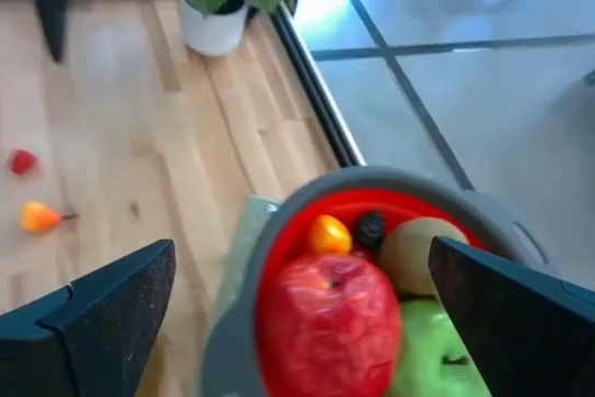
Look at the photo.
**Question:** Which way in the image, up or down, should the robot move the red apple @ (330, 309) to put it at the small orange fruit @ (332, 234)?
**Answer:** up

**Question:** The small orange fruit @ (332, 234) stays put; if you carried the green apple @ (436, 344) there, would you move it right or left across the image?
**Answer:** left

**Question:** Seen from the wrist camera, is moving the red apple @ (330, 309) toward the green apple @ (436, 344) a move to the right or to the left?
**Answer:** right

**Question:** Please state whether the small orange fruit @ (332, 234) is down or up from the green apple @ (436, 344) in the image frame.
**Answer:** up

